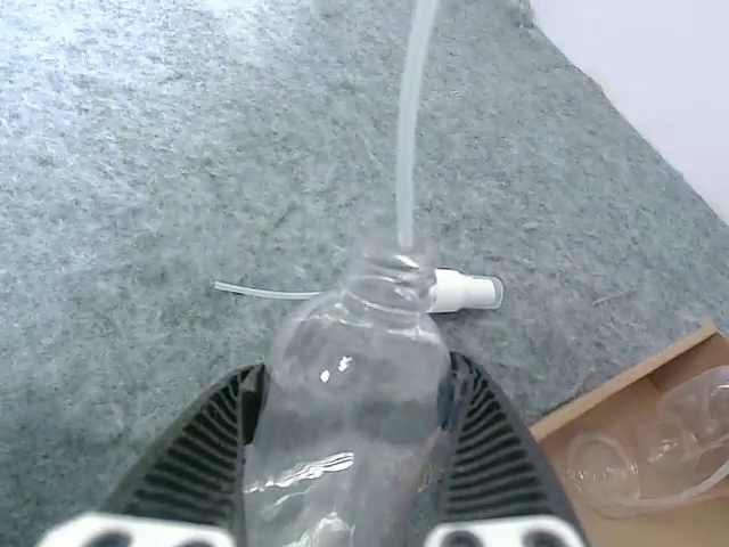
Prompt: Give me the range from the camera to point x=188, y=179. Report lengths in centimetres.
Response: 28.5

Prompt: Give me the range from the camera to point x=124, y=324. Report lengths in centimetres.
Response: 23.6

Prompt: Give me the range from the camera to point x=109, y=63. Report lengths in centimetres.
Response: 31.1

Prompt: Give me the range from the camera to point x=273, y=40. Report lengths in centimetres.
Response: 36.5

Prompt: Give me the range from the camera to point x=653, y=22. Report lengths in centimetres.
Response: 44.3

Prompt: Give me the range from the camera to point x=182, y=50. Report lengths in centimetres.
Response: 33.4

